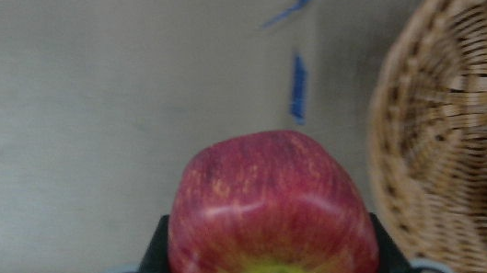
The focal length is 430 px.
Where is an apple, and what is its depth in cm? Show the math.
Location: (271, 223)
Edge pixels: (170, 216), (368, 216)
Span in the image = 368 - 170 = 198 px
True span ≈ 5.8 cm
Depth = focal length * true span / span in the image = 430 * 5.8 / 198 = 12.6 cm
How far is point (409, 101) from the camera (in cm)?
29.1
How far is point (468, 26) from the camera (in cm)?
28.7
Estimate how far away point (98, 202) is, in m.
0.295
